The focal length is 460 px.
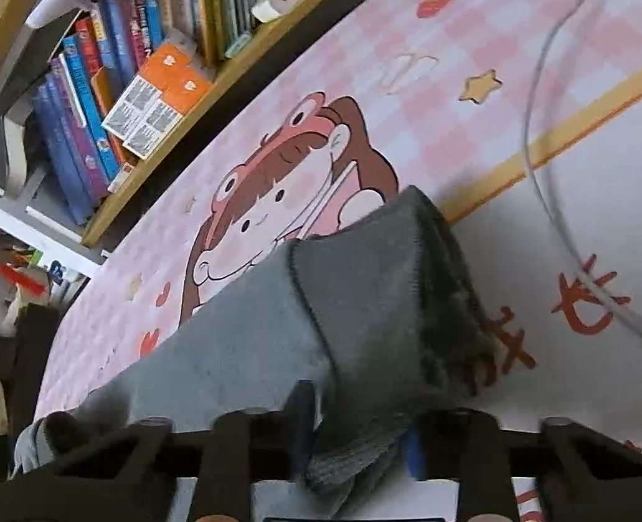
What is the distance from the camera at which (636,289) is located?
12.2cm

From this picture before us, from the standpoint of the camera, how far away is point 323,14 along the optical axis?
0.469 meters

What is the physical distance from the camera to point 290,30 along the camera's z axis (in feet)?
1.602

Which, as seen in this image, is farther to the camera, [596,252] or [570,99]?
[570,99]

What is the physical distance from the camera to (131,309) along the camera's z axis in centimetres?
46.0

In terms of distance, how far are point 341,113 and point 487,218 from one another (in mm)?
178

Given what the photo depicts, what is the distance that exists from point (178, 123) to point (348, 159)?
13.67 inches

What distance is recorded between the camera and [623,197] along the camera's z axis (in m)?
0.139

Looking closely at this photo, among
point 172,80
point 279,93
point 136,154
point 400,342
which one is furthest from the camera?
point 136,154

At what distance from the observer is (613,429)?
0.108 metres

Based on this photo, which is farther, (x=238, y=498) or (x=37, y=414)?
(x=37, y=414)

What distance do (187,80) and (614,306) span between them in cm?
51.8

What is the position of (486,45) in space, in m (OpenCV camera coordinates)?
(0.095, -0.128, 0.242)

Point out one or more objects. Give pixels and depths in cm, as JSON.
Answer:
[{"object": "pink table", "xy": [585, 52], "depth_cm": 18.2}]

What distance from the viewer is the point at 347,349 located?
13.1cm

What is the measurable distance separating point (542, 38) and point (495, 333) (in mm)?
166

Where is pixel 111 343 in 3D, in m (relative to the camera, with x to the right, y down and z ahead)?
(-0.230, 0.087, 0.465)

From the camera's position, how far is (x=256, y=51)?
18.99 inches
